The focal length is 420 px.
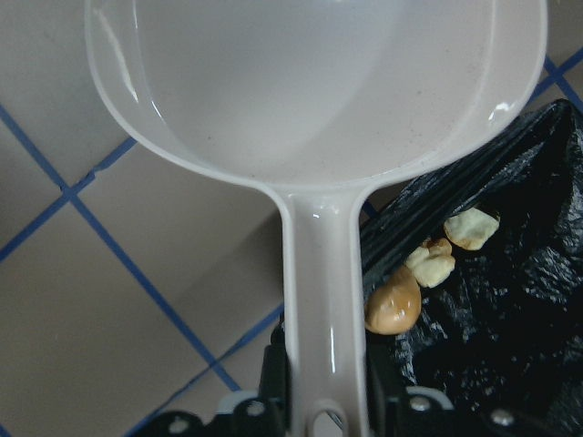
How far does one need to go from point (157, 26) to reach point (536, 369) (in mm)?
460

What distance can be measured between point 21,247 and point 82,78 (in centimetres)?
18.6

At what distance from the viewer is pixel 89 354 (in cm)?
44.6

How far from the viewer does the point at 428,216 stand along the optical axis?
0.403 metres

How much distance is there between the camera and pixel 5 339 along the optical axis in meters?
0.445

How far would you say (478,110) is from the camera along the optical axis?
0.695 ft

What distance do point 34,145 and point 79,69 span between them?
9.1 centimetres

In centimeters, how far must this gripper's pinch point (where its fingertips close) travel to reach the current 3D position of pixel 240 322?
29.5

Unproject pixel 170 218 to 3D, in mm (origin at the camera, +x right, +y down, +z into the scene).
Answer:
(-126, 0, 437)

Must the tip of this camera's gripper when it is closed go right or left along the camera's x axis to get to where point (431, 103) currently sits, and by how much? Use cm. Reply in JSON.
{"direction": "right", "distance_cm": 6.1}

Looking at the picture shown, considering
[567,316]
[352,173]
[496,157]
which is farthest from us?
[567,316]

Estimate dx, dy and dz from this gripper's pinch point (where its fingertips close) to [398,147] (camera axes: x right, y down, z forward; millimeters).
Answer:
(43, -95, 59)

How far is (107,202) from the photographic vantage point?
0.437 metres

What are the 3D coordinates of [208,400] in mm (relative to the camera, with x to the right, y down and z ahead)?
(-90, 192, 448)

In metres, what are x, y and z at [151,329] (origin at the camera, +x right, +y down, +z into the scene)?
(-0.148, 0.116, 0.444)

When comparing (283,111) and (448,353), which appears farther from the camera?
(448,353)

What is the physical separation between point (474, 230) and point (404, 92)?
240 mm

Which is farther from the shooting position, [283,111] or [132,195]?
[132,195]

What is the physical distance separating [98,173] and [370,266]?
29.0cm

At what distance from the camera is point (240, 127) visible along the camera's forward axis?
23.1 cm

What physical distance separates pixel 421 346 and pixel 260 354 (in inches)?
6.56

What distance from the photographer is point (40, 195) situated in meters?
0.437

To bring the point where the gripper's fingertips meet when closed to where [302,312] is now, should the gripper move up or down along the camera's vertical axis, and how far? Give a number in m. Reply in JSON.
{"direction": "up", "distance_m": 0.024}

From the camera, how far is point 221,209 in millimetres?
437

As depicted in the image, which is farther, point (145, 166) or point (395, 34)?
point (145, 166)

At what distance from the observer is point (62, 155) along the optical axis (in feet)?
1.426

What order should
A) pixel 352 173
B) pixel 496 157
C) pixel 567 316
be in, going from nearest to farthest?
pixel 352 173
pixel 496 157
pixel 567 316
